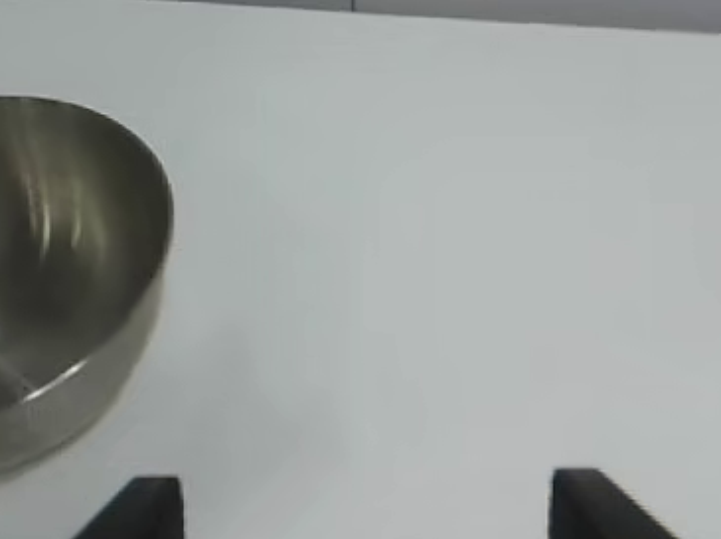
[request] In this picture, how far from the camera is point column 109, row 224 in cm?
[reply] 52 cm
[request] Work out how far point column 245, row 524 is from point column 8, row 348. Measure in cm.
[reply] 16 cm
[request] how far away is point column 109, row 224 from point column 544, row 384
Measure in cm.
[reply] 23 cm
